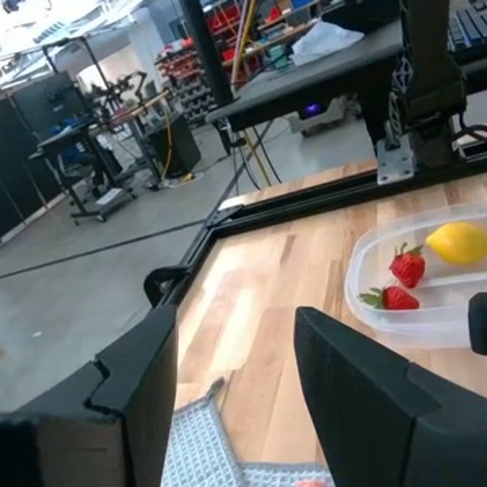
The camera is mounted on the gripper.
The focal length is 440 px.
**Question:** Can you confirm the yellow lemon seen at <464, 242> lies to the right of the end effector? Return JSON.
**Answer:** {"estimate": true}

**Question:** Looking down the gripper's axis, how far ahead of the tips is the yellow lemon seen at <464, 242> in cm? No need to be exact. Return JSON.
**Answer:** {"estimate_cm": 31}

